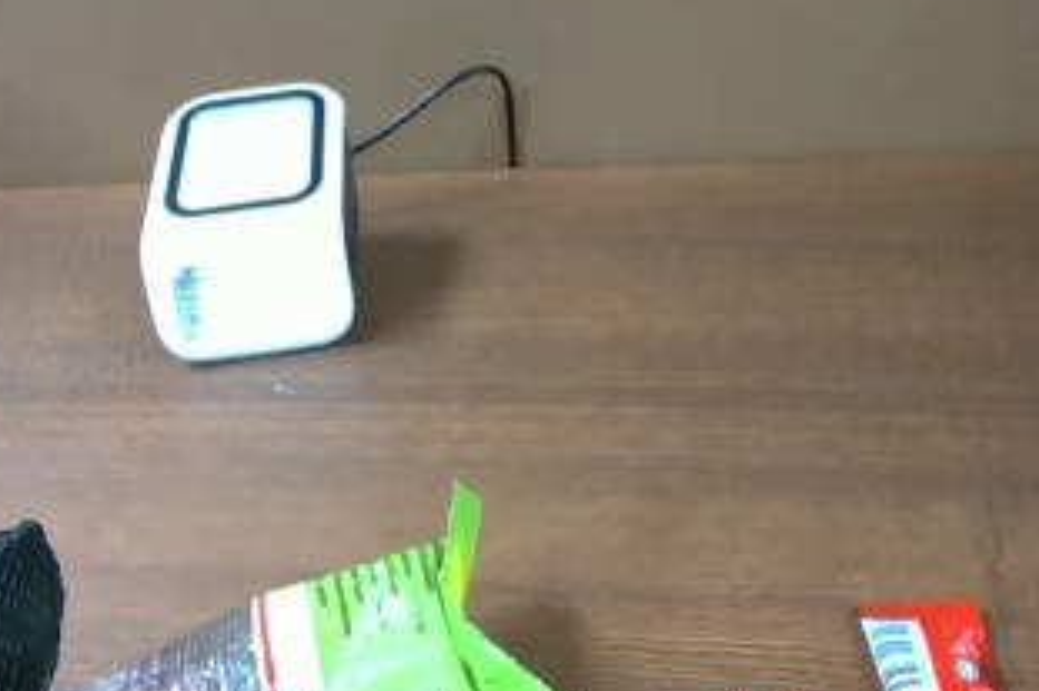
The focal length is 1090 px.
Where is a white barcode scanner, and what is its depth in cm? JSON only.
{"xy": [245, 242], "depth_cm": 47.0}
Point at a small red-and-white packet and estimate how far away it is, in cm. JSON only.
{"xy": [930, 645], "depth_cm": 30.2}
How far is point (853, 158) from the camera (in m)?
0.615
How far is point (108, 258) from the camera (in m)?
0.594
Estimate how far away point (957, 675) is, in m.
0.291
